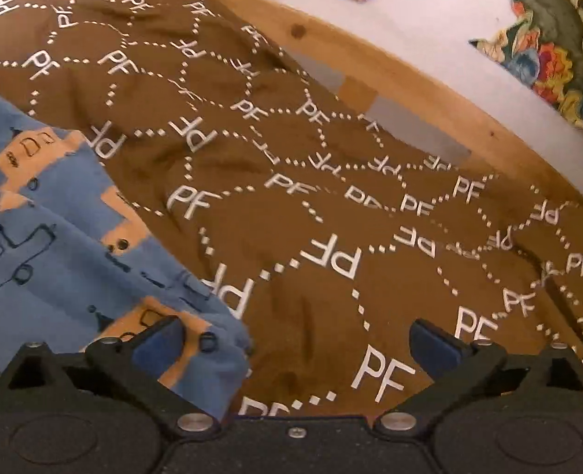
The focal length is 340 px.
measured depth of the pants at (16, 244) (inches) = 5.3
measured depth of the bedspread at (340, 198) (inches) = 10.3
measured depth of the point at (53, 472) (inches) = 1.4
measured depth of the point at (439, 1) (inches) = 15.2
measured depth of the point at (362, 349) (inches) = 6.9
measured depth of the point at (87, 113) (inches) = 8.9
